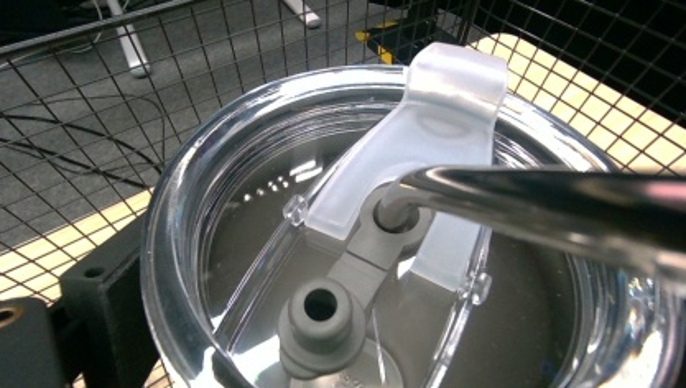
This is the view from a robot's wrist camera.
**Question:** 0.9 metres: is the surface at 79,60 farther than that from the camera?
**Answer:** Yep.

**Question:** How far is the surface at 148,51 from me, looking through this camera?
**Answer:** Around 1.6 metres.

**Question:** How far from the camera would you say the surface at 115,64 is?
**Answer:** Roughly 1.5 metres.

**Question:** how far away is the surface at 15,20 from the camera in this shot
**Answer:** The surface at 15,20 sits about 1.4 metres away.

**Question:** Camera distance of the surface at 55,86?
**Answer:** Looks like 1.4 metres.

